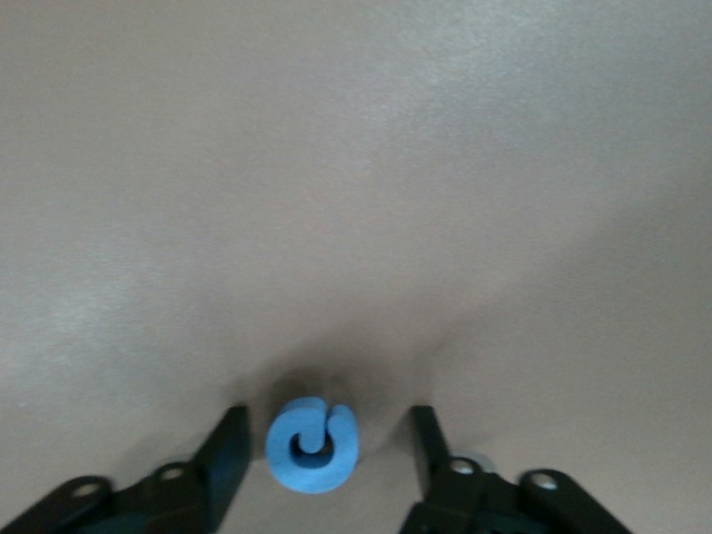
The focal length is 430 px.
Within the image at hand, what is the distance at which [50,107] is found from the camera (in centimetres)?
14.0

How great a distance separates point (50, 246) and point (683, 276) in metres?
0.217

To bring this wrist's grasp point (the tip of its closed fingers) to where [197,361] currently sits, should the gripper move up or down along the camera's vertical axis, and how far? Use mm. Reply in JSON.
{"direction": "up", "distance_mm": 28}

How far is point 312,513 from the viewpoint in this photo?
15.6 cm

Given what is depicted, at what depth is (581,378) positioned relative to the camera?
5.92 inches

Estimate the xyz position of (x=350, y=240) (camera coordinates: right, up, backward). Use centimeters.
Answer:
(-0.3, 0.9, -14.5)

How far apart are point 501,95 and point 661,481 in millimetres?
149

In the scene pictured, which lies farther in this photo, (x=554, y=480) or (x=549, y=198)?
(x=549, y=198)

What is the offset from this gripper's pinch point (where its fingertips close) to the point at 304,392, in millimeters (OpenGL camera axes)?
(-8, 16, 13)

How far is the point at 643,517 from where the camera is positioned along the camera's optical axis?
0.156 meters

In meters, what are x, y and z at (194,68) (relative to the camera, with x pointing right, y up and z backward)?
(-0.053, 0.065, -0.139)

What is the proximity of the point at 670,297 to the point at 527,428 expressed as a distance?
0.067 metres

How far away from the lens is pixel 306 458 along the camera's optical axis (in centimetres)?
14.8

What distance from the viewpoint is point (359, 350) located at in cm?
14.9

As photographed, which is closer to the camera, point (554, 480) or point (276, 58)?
point (554, 480)

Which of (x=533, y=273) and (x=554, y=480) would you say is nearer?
(x=554, y=480)

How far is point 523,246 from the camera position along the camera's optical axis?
0.145 m

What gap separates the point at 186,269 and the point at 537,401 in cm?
13.1

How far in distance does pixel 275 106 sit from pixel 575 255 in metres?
0.112

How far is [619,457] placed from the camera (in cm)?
15.4

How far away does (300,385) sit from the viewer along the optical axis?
151 mm

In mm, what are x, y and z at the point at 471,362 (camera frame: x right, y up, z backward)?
(39, -33, -150)

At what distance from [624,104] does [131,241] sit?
0.560 ft

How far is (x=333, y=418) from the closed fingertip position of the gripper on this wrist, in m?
0.023

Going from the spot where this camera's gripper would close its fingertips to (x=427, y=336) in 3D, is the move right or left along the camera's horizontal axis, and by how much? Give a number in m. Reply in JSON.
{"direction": "right", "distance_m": 0.035}
